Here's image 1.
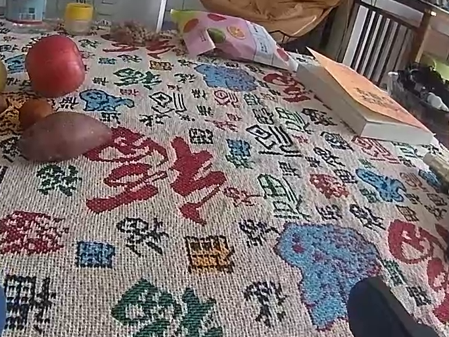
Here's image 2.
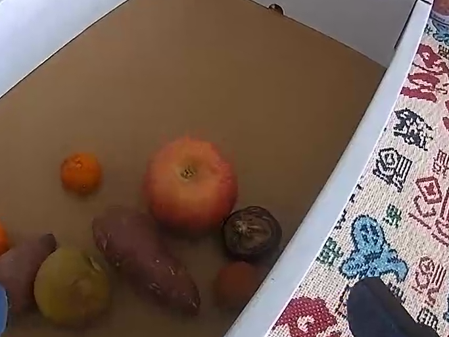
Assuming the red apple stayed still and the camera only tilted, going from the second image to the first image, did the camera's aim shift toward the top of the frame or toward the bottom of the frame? toward the bottom of the frame
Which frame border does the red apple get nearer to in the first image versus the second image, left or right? left
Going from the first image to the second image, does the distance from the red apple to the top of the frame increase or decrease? increase
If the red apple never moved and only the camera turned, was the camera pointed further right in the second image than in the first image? no
